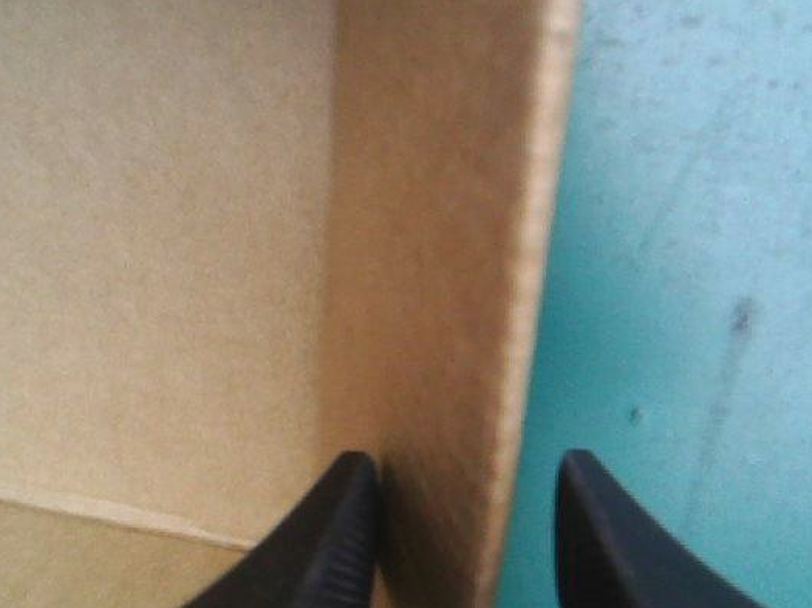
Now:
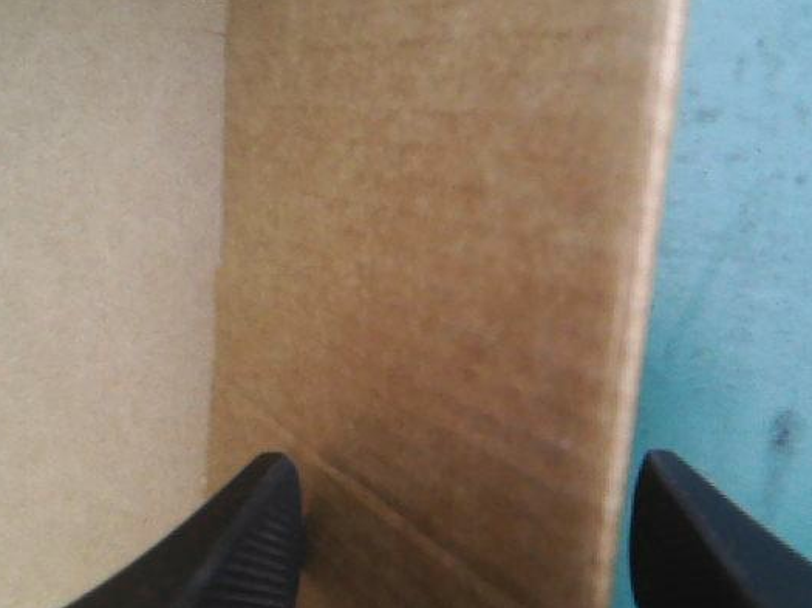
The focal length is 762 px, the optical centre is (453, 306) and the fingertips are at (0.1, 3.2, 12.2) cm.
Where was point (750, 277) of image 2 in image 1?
[722, 174]
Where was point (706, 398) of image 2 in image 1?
[675, 285]
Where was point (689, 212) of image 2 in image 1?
[670, 113]
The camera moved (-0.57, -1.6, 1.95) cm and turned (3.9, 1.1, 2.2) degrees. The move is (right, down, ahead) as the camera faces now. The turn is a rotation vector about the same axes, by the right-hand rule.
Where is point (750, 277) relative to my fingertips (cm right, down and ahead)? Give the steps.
Same point in image 1: (722, 174)
Lens distortion: small
Without the rotation = (722, 174) rotated by (-3.9, -1.1, -2.2) degrees = (699, 218)
Parallax in y = 218 - 277 = -59 px
Pixels from centre = 218 - 306 = -88 px
Depth = (focal length × move down - pixels from centre × move ahead) / parallax = (762 × (-1.6) - (-88) × 1.95) / (-59) = (-1219.2 - (-171.6)) / (-59) = -1047.6 / (-59) = 17.8 cm
Right of the camera = (x - centre x) × depth / focal length = (750 - 453) × 17.8 / 762 = 6.9 cm
Down from the camera = (y - centre y) × depth / focal length = (277 - 306) × 17.8 / 762 = -0.7 cm
Offset = (right, down, depth) - fingertips = (6.9, -0.7, 17.8) - (0.1, 3.2, 12.2) = (6.8, -3.9, 5.6) cm
Between the fingers? no
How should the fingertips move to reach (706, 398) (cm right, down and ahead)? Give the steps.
Same point in image 1: (675, 285)
Lens distortion: small
Without the rotation = (675, 285) rotated by (-3.9, -1.1, -2.2) degrees = (659, 329)
Parallax in y = 329 - 398 = -69 px
Pixels from centre = 329 - 306 = 23 px
Depth = (focal length × move down - pixels from centre × move ahead) / parallax = (762 × (-1.6) - 23 × 1.95) / (-69) = (-1219.2 - 44.85) / (-69) = -1264.05 / (-69) = 18.3 cm
Right of the camera = (x - centre x) × depth / focal length = (706 - 453) × 18.3 / 762 = 6.1 cm
Down from the camera = (y - centre y) × depth / focal length = (398 - 306) × 18.3 / 762 = 2.2 cm
Offset = (right, down, depth) - fingertips = (6.1, 2.2, 18.3) - (0.1, 3.2, 12.2) = (6.0, -1.0, 6.1) cm
Between the fingers? no
